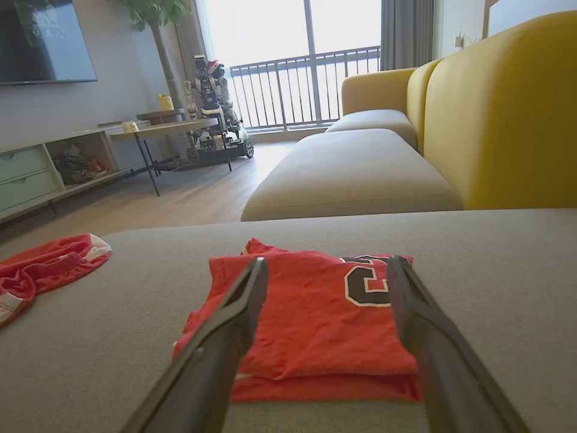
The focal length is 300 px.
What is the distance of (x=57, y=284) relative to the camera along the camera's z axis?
43.5cm

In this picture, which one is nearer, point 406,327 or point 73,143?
point 406,327

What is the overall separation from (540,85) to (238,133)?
299.7 cm

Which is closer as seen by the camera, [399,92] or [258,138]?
[399,92]

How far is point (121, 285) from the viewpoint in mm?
402

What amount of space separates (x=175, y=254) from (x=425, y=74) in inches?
66.87

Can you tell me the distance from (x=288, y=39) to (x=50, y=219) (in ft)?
10.51

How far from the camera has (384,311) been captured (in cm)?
22.2

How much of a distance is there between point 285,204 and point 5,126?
250.1 centimetres

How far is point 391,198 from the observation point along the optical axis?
0.69 m

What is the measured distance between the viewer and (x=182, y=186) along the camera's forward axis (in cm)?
252.4

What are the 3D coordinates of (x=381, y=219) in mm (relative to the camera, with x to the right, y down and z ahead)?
(152, 4, 472)

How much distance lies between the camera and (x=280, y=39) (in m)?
3.86

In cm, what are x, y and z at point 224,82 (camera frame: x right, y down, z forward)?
(-61.1, -130.1, 307.5)

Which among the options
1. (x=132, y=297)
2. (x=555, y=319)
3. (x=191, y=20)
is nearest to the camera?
(x=555, y=319)

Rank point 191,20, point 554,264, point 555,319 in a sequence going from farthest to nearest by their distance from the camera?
point 191,20
point 554,264
point 555,319

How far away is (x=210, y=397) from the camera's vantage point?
2.43 inches

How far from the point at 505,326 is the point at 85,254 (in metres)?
0.57

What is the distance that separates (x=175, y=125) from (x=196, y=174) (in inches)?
18.53

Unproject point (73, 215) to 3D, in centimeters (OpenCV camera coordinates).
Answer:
(-147.4, -0.1, 219.1)

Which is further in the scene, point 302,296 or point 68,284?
point 68,284

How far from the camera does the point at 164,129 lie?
91.48 inches

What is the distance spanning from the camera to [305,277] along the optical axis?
27.5 cm
